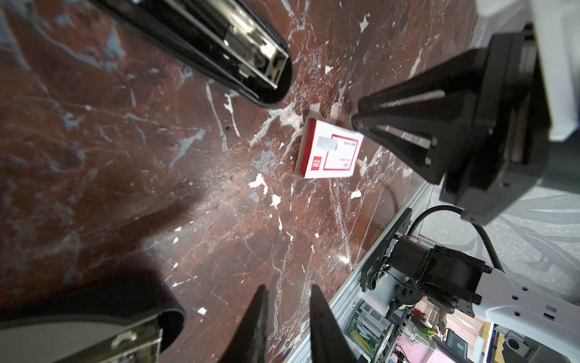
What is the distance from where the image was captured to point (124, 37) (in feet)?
0.229

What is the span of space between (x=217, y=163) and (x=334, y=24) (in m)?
0.115

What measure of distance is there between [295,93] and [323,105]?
0.100 feet

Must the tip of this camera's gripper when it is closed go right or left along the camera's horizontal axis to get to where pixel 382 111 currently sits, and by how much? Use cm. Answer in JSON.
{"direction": "right", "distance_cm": 6.8}

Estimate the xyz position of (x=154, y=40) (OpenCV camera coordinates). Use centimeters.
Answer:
(-4.5, -4.4, 6.8)

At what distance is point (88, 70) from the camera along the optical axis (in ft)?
0.218

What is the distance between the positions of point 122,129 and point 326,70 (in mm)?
124

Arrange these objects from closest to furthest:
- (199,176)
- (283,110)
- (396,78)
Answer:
(199,176) < (283,110) < (396,78)

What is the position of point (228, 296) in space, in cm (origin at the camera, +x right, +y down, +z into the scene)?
(-4.3, 7.8, 14.7)

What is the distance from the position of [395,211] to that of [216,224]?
381 millimetres

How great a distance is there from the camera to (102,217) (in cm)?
8.1

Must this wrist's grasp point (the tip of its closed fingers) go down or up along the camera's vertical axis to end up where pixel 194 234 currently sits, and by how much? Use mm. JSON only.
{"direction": "up", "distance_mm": 23}

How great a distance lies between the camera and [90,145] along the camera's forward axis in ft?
0.237

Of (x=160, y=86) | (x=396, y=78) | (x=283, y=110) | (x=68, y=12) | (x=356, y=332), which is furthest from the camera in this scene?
(x=356, y=332)

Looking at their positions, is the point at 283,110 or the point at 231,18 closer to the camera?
the point at 231,18

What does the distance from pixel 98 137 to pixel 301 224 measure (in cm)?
14.6

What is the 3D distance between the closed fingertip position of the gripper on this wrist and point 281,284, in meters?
0.106

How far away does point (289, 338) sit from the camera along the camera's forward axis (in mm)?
243

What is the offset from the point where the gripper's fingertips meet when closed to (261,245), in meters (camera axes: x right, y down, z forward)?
(-0.020, -0.005, 0.060)

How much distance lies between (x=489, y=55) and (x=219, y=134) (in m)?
0.158

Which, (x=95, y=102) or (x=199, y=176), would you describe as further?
(x=199, y=176)

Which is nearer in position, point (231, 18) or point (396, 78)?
point (231, 18)

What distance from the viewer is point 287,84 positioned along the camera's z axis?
0.300 feet

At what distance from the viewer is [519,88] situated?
0.335 feet

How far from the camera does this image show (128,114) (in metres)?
0.077

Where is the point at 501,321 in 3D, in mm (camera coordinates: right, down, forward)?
(293, 180, 279)

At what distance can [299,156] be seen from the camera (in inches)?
5.98
